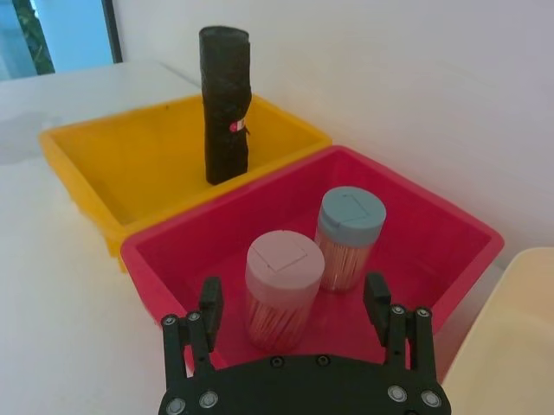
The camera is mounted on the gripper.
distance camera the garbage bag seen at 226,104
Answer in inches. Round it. 12 in
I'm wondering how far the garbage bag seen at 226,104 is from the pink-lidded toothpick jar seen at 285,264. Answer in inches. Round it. 7 in
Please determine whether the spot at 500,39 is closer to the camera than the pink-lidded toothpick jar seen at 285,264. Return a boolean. False
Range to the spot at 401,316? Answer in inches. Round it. 6 in
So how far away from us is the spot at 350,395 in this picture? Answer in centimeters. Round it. 10 cm
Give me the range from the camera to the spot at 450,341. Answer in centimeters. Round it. 26 cm
